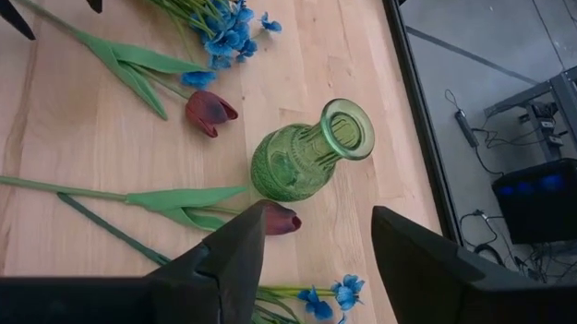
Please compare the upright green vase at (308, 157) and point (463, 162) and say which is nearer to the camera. the upright green vase at (308, 157)
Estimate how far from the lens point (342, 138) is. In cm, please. approx. 22.7 centimetres
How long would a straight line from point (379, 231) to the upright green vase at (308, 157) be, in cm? approx. 16.1 centimetres
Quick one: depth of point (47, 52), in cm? approx. 26.4 centimetres
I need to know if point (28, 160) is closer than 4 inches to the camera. no
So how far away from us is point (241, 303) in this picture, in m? approx. 0.074 metres
